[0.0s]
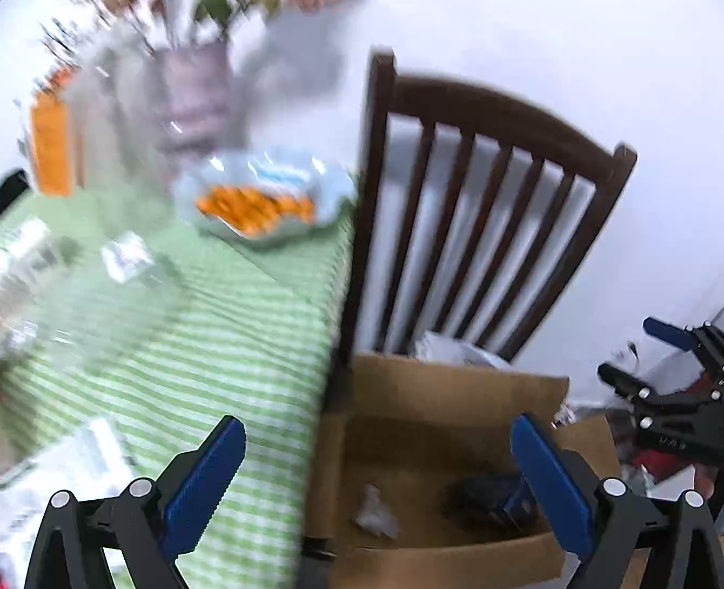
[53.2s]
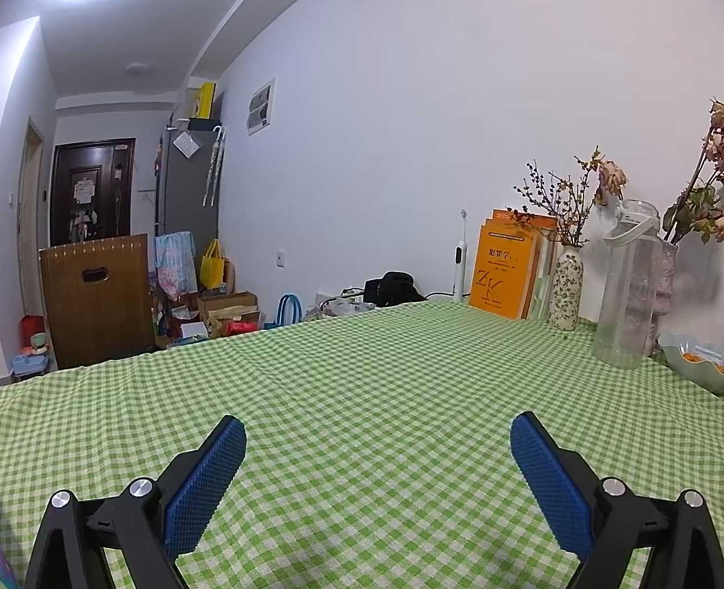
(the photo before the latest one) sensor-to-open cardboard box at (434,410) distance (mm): 374
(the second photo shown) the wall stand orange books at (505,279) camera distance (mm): 736
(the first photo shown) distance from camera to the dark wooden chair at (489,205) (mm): 438
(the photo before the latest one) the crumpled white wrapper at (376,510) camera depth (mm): 410
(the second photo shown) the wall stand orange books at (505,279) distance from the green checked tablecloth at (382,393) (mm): 513
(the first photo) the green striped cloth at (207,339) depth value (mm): 269
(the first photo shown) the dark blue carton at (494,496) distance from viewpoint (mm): 371
